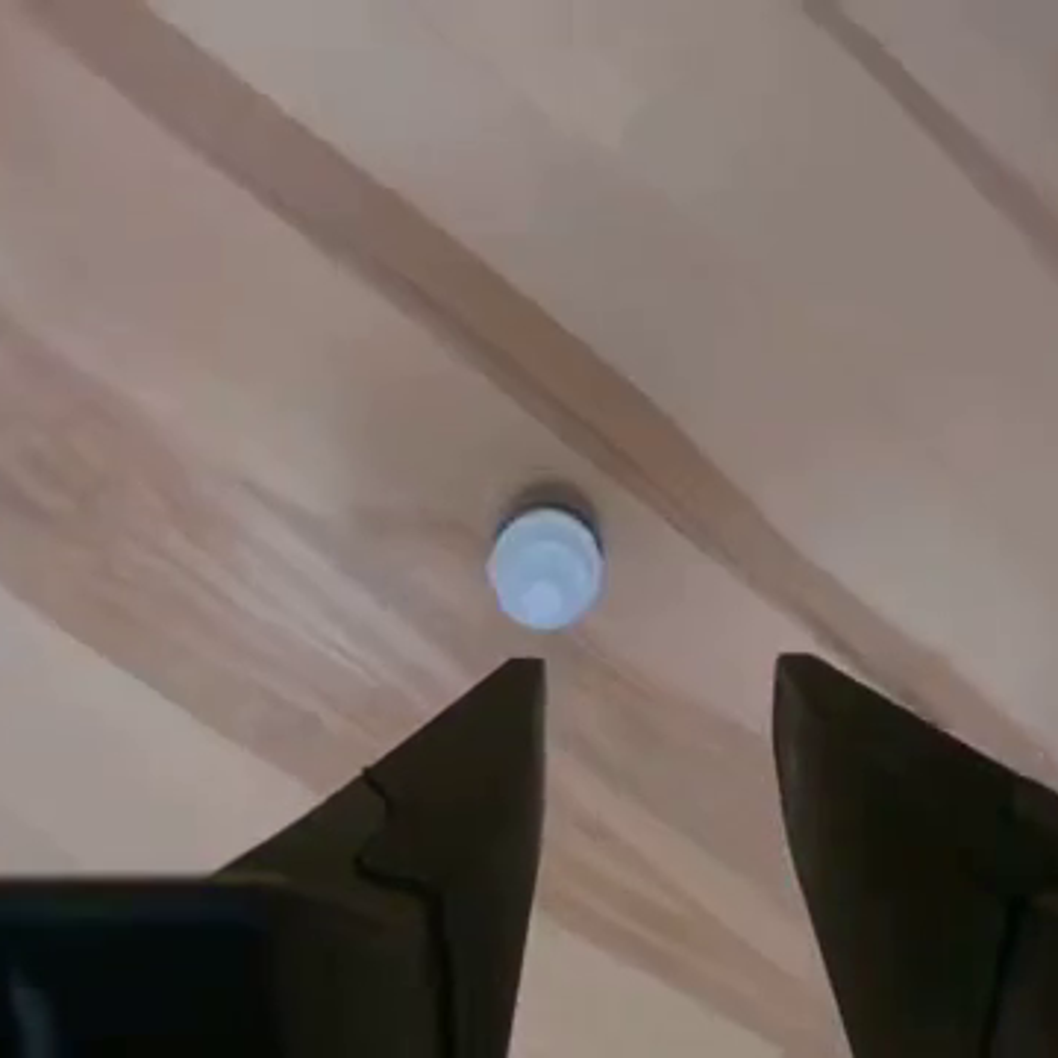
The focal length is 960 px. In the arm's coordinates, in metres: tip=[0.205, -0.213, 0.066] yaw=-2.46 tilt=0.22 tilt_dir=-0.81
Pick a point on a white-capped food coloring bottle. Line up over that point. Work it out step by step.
White-capped food coloring bottle: at (548, 568)
Spot straight below the gripper: (642, 586)
Offset right in the image ≈ -0.016 m
Offset up in the image ≈ 0.008 m
Image right, in the arm's axes = (cos(yaw), sin(yaw)) = (cos(-2.46), sin(-2.46)) = (-0.777, -0.630)
Image up, in the arm's axes = (-sin(yaw), cos(yaw)) = (0.630, -0.777)
Move = offset right · image right + offset up · image up = -0.016 · (-0.777, -0.630) + 0.008 · (0.630, -0.777) = (0.017, 0.004) m
Target = tip + move = (0.205, -0.213) + (0.017, 0.004) = (0.222, -0.209) m
Length of the move = √(0.017² + 0.004²) = 0.017 m
Lined up before the move (within 0.02 m)? 0.017 < 0.02, so yes
